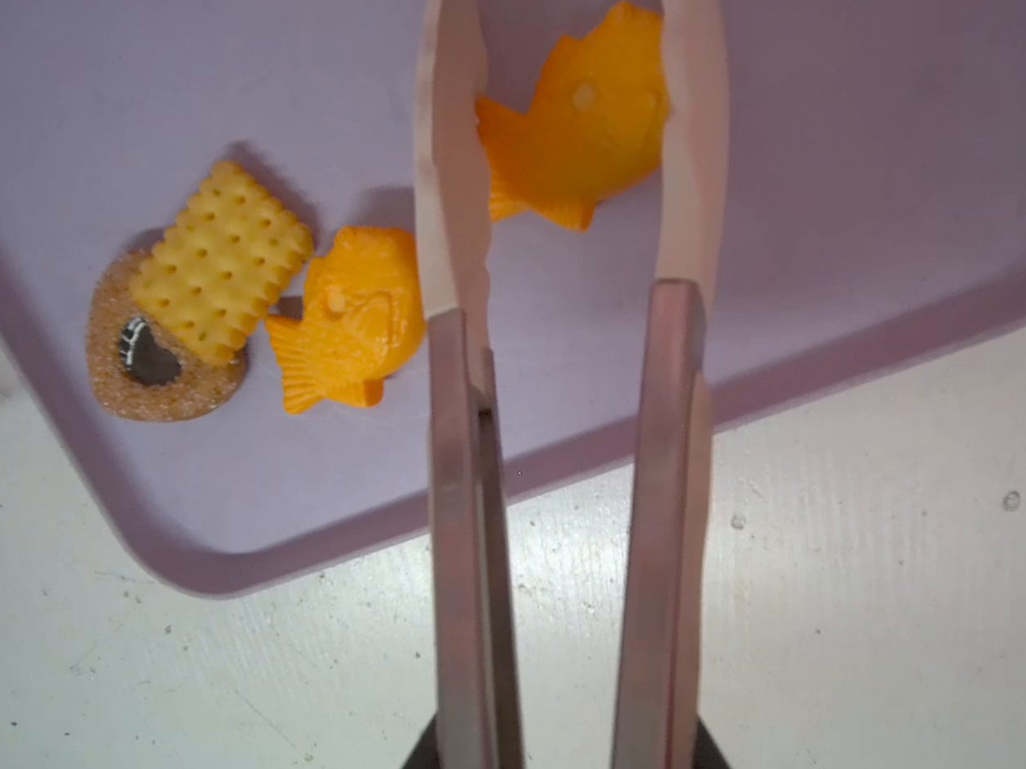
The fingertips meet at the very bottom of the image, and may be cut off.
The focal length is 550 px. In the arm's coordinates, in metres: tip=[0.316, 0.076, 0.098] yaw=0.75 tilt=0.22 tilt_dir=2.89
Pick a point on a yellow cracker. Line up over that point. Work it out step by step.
Yellow cracker: pixel (216, 275)
Where the gripper would land: (577, 737)
Gap right in the picture: about -0.119 m
Gap up in the picture: about 0.069 m
Picture right, in the arm's axes = (cos(yaw), sin(yaw)) = (cos(0.75), sin(0.75)) = (0.732, 0.682)
Picture up, in the arm's axes = (-sin(yaw), cos(yaw)) = (-0.682, 0.732)
Move = gap right * picture right + gap up * picture up = -0.119 * (0.732, 0.682) + 0.069 * (-0.682, 0.732) = (-0.134, -0.031) m
Target = tip + move = (0.316, 0.076) + (-0.134, -0.031) = (0.182, 0.045) m
Length of the move = sqrt((-0.134)^2 + (-0.031)^2) = 0.138 m
Lined up before the move (within 0.02 m)? 0.138 >= 0.02, so no
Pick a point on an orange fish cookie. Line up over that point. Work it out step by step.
Orange fish cookie: pixel (582, 148)
Where the gripper would land: (577, 737)
Gap right in the picture: about -0.009 m
Gap up in the picture: about 0.100 m
Picture right, in the arm's axes = (cos(yaw), sin(yaw)) = (cos(0.75), sin(0.75)) = (0.732, 0.682)
Picture up, in the arm's axes = (-sin(yaw), cos(yaw)) = (-0.682, 0.732)
Move = gap right * picture right + gap up * picture up = -0.009 * (0.732, 0.682) + 0.100 * (-0.682, 0.732) = (-0.075, 0.067) m
Target = tip + move = (0.316, 0.076) + (-0.075, 0.067) = (0.241, 0.143) m
Length of the move = sqrt((-0.075)^2 + 0.067^2) = 0.101 m
Lined up before the move (within 0.02 m)? 0.101 >= 0.02, so no
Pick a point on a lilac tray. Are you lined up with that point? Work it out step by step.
Lilac tray: pixel (57, 70)
Where the gripper would land: (577, 737)
Gap right in the picture: about -0.169 m
Gap up in the picture: about 0.123 m
Picture right, in the arm's axes = (cos(yaw), sin(yaw)) = (cos(0.75), sin(0.75)) = (0.732, 0.682)
Picture up, in the arm's axes = (-sin(yaw), cos(yaw)) = (-0.682, 0.732)
Move = gap right * picture right + gap up * picture up = -0.169 * (0.732, 0.682) + 0.123 * (-0.682, 0.732) = (-0.208, -0.025) m
Target = tip + move = (0.316, 0.076) + (-0.208, -0.025) = (0.108, 0.051) m
Length of the move = sqrt((-0.208)^2 + (-0.025)^2) = 0.209 m
Lined up (within 0.02 m)? 0.209 >= 0.02, so no
